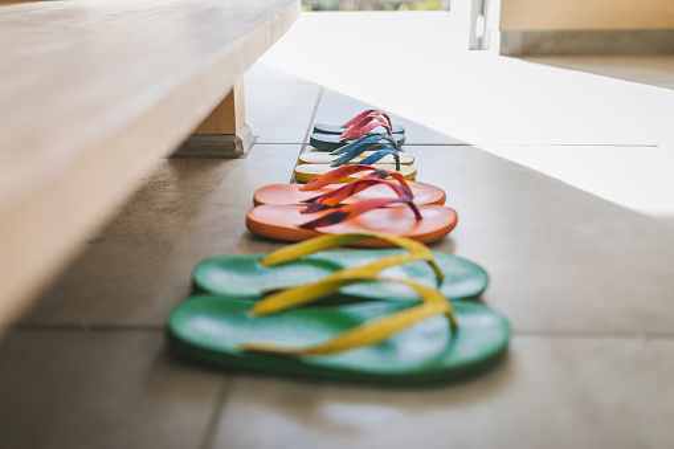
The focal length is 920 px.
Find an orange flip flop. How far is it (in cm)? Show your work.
Position in the image: (355, 219)
Opposite edges: (246, 221), (456, 216)
Size in the image = sqrt((456 - 246)^2 + (221 - 216)^2) = 210 px
Actual size ≈ 22.9 cm
Distance from the camera = focal length * actual size / size in the image = 920 * 22.9 / 210 = 100.3 cm
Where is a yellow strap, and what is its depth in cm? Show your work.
Position in the image: (374, 326)
Opposite edges: (241, 350), (448, 302)
Size in the image = sqrt((448 - 241)^2 + (350 - 302)^2) = 212 px
Actual size ≈ 16.9 cm
Distance from the camera = focal length * actual size / size in the image = 920 * 16.9 / 212 = 73.3 cm
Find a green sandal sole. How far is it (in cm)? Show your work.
Position in the image: (330, 262)
Opposite edges: (192, 276), (486, 276)
Size in the image = 486 - 192 = 294 px
Actual size ≈ 28.2 cm
Distance from the camera = focal length * actual size / size in the image = 920 * 28.2 / 294 = 88.2 cm
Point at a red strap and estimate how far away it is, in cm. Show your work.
Position in the image: (358, 211)
Opposite edges: (299, 225), (412, 201)
Size in the image = sqrt((412 - 299)^2 + (225 - 201)^2) = 116 px
Actual size ≈ 12.3 cm
Distance from the camera = focal length * actual size / size in the image = 920 * 12.3 / 116 = 97.6 cm
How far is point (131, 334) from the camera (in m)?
0.827
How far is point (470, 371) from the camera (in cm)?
76.1
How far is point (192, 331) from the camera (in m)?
0.781
